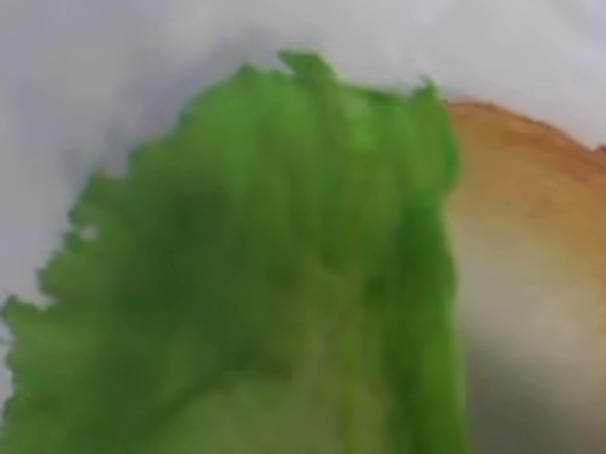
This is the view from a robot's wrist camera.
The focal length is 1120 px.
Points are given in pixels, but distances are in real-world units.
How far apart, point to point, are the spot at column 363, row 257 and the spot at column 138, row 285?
4.0 cm
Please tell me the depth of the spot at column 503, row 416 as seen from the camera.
15.3 cm
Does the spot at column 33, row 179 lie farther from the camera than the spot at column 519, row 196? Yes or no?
Yes
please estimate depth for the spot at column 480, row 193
15.3 cm
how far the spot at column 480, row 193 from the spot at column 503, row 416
3.1 cm
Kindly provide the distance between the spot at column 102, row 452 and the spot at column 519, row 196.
7.2 cm
